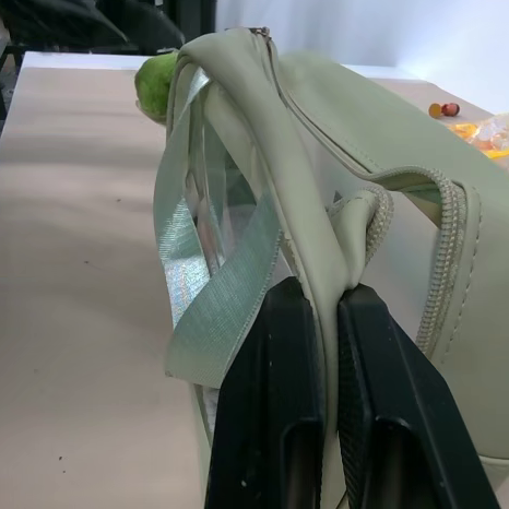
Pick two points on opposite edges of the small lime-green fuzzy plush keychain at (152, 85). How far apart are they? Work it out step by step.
Physical size ≈ 3.5 cm
Edges: (147, 114), (158, 56)
Apparent size = √((158 - 147)² + (114 - 56)²) = 59 px
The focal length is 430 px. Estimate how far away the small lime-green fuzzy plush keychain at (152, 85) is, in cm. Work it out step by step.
Depth = focal length · physical size / apparent size = 430 · 3.5 / 59 = 25.5 cm
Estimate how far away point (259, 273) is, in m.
0.116
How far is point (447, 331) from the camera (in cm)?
9.3
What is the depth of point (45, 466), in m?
0.187
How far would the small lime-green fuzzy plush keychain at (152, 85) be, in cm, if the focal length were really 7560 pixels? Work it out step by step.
Depth = focal length · physical size / apparent size = 7560 · 3.5 / 59 = 448.5 cm
